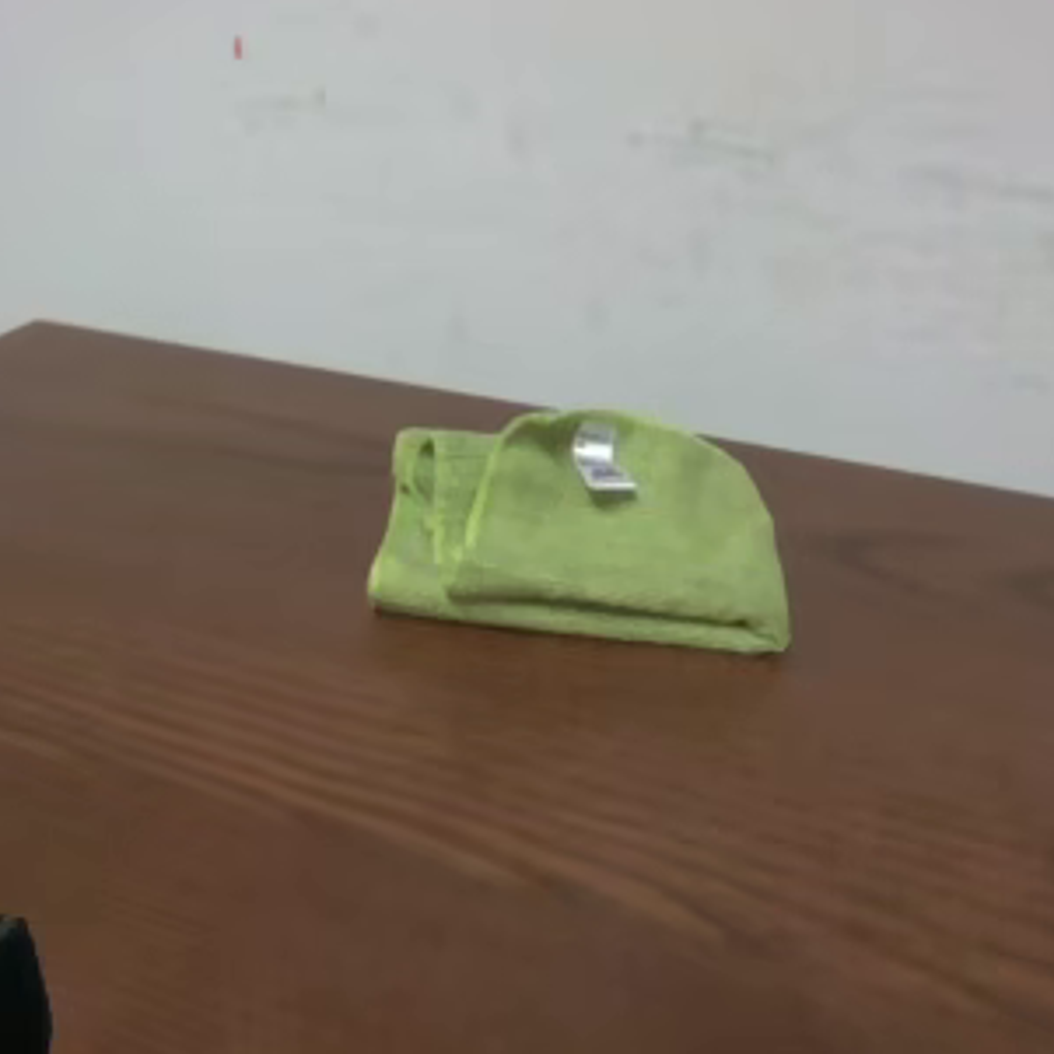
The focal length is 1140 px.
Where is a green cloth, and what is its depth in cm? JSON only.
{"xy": [586, 534], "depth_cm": 47.0}
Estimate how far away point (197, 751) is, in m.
0.384
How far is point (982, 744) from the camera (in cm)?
41.1
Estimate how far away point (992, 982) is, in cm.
31.6
